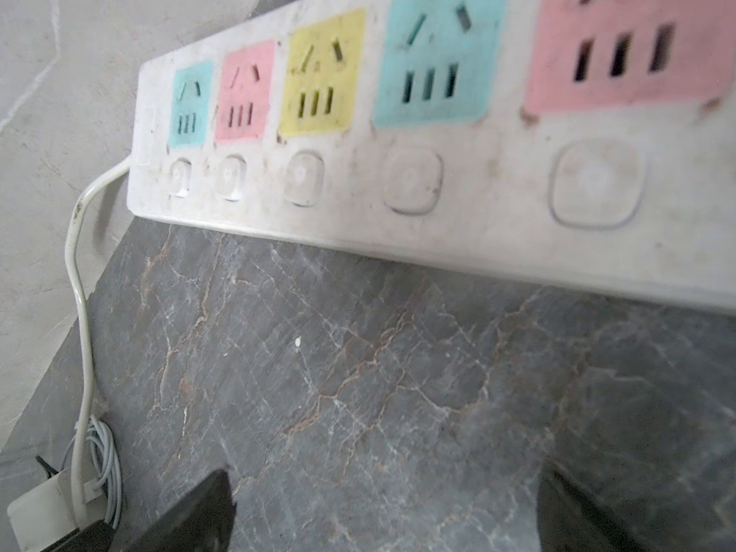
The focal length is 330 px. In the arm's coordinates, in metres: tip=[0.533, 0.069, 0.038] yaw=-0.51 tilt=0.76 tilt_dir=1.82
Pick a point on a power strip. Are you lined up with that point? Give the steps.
Power strip: pixel (613, 146)
Spot straight below the gripper: (431, 456)
Offset right in the picture: about 0.055 m
Offset up in the picture: about 0.079 m
Picture right, in the arm's axes = (cos(yaw), sin(yaw)) = (cos(-0.51), sin(-0.51)) = (0.873, -0.488)
Picture up, in the arm's axes = (-sin(yaw), cos(yaw)) = (0.488, 0.873)
Move = offset right * picture right + offset up * picture up = 0.055 * (0.873, -0.488) + 0.079 * (0.488, 0.873) = (0.087, 0.042) m
Goal = tip + move = (0.533, 0.069) + (0.087, 0.042) = (0.620, 0.111) m
Length of the move = sqrt(0.087^2 + 0.042^2) = 0.097 m
Lined up (within 0.02 m)? 0.097 >= 0.02, so no
